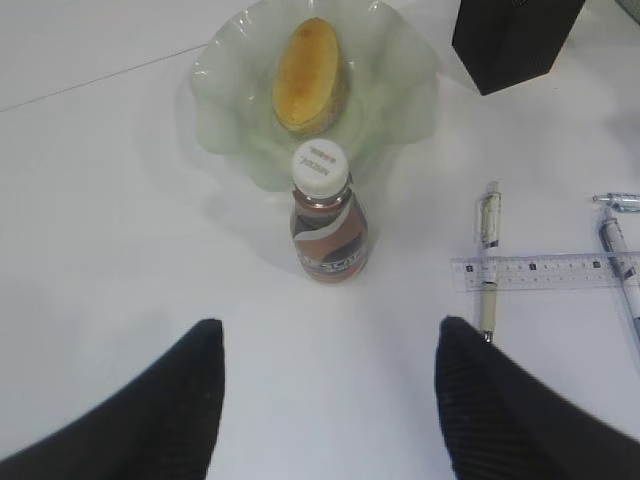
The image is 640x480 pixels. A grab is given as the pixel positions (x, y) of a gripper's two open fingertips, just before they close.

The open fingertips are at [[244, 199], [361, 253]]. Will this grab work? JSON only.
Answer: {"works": false, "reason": "slips"}

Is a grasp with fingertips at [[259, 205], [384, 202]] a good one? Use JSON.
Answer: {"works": true}

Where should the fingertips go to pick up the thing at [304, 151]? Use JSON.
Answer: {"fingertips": [[263, 190], [380, 186]]}

